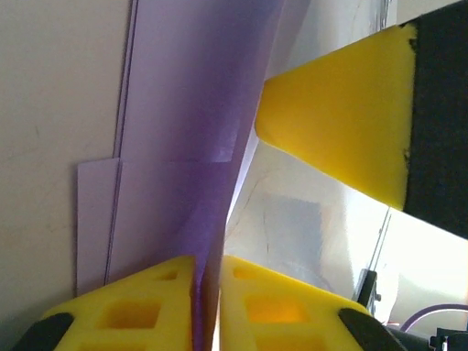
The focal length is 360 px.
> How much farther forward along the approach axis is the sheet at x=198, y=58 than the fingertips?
0.033 metres
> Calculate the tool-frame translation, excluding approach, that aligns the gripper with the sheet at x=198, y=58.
left by 0.002 metres and up by 0.048 metres
